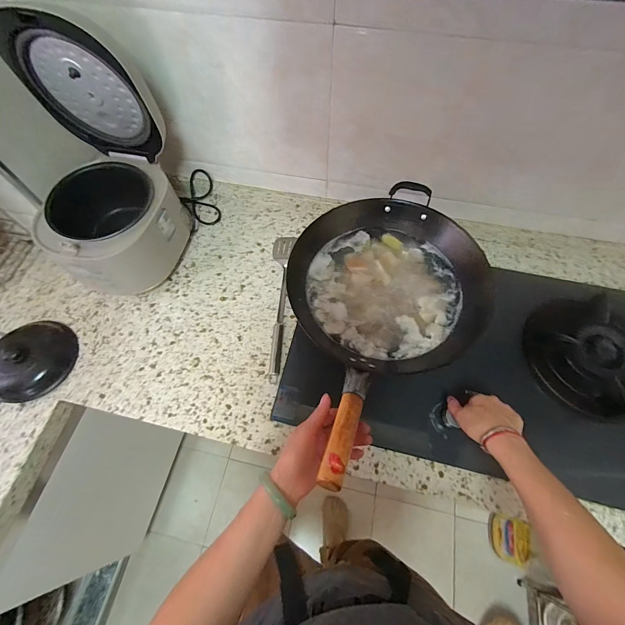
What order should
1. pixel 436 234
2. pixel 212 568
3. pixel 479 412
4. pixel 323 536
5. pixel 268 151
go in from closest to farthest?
pixel 212 568, pixel 479 412, pixel 436 234, pixel 268 151, pixel 323 536

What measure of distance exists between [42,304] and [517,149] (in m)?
1.06

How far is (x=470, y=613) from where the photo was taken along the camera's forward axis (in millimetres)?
1109

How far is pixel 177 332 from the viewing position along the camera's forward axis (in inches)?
26.99

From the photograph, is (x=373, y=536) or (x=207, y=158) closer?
(x=207, y=158)

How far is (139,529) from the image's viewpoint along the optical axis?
3.382ft

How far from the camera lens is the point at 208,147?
739 mm

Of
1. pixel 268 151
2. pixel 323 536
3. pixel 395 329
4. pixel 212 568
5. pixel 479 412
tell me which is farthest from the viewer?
pixel 323 536

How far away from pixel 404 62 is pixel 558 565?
2.297 ft

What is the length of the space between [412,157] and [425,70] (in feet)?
0.51

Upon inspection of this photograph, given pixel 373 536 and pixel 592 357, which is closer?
pixel 592 357

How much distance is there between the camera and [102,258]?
585mm

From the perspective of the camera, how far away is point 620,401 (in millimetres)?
555

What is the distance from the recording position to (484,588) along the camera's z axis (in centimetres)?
111.9

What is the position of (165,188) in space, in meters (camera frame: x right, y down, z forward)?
(-0.308, -0.258, 0.657)

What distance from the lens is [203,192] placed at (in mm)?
848

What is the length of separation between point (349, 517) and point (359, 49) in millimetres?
1383

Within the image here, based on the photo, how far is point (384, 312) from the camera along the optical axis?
576 mm

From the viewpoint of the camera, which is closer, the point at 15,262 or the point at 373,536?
the point at 15,262

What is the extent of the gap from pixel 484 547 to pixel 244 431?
112.9 centimetres

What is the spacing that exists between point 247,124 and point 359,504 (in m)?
1.29

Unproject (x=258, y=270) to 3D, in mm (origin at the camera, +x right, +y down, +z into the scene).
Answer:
(-130, -102, 757)

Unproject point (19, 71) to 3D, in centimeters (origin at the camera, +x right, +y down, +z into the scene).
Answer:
(-51.0, -41.8, 54.1)
